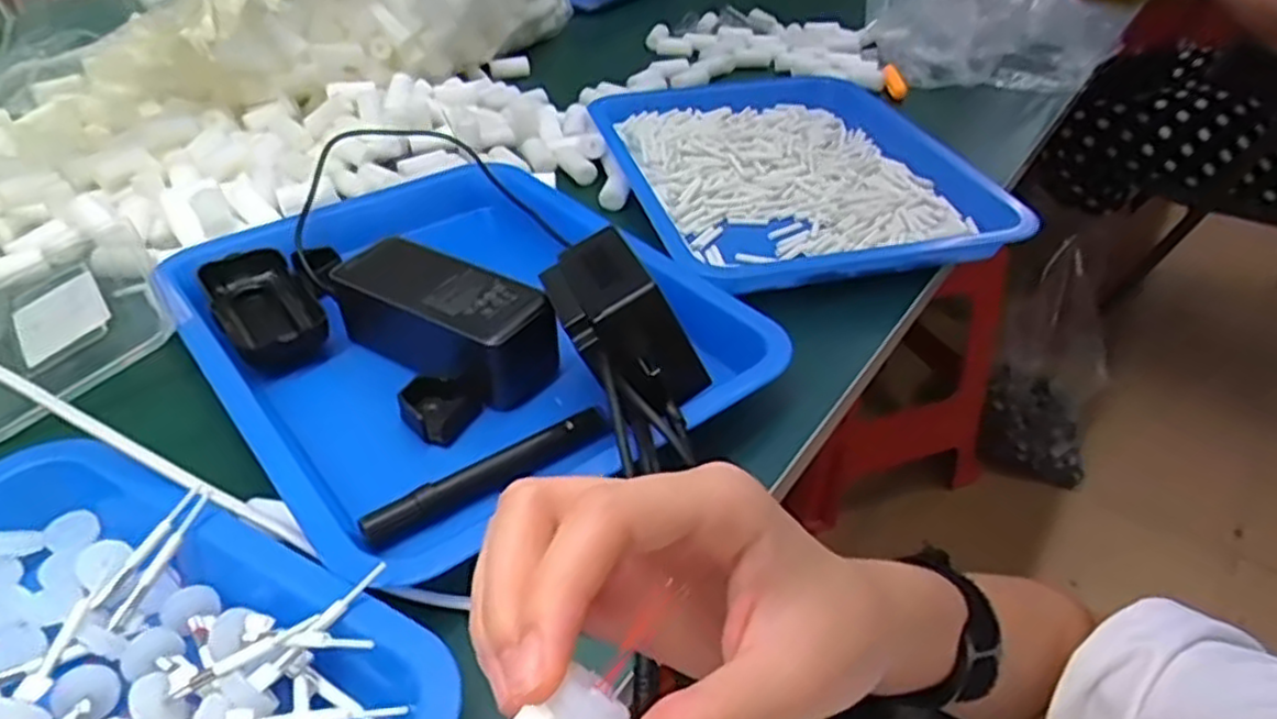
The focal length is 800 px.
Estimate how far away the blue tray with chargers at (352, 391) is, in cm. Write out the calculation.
Edges: (330, 572), (769, 317)
Actual size ≈ 29.4 cm
Apparent size = √((769 - 330)² + (572 - 317)²) = 508 px
Depth = focal length × actual size / apparent size = 800 × 29.4 / 508 = 46.3 cm
